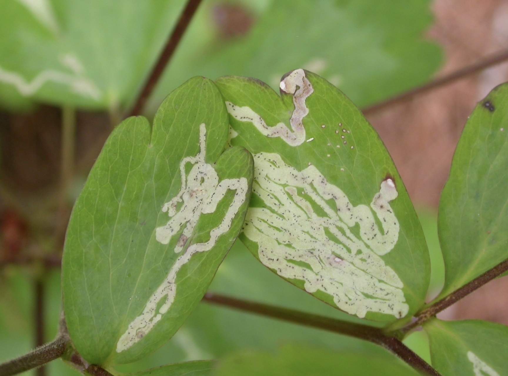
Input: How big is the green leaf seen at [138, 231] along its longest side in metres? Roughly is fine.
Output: 0.03 meters.
